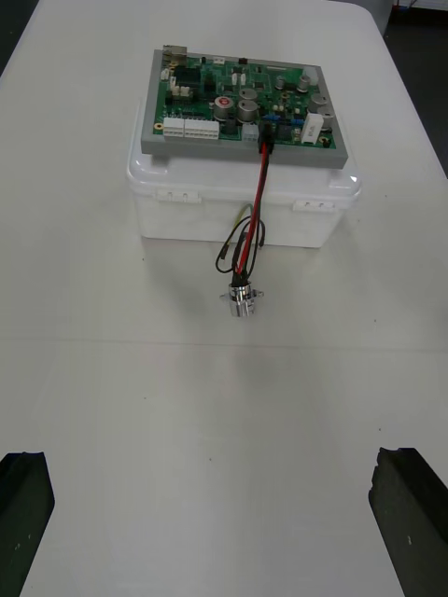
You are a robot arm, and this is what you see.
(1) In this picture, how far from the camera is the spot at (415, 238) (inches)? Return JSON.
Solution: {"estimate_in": 20.0}
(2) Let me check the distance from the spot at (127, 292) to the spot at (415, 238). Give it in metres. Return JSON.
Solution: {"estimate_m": 0.397}
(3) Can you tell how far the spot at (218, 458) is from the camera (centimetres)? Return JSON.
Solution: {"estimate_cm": 33.7}
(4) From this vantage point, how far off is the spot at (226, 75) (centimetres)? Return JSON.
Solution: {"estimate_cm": 38.3}
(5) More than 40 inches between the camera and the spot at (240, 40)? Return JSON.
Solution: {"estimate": false}
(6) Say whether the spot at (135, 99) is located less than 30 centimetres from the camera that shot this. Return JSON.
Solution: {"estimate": false}
